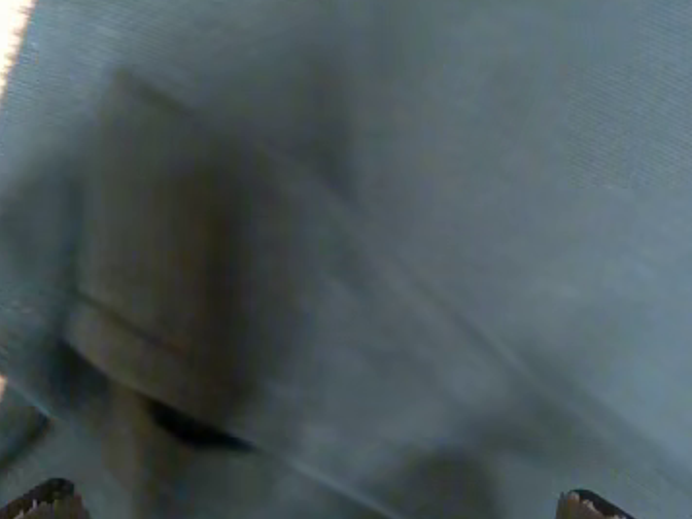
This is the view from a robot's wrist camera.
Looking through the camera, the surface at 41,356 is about 13 centimeters away.
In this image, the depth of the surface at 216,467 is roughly 13 centimeters.
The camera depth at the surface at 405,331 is 13 centimeters.
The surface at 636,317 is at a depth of 13 centimeters.
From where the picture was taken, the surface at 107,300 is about 13 centimeters away.
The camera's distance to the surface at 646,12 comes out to 13 centimeters.
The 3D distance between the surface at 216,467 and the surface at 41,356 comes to 4 centimeters.
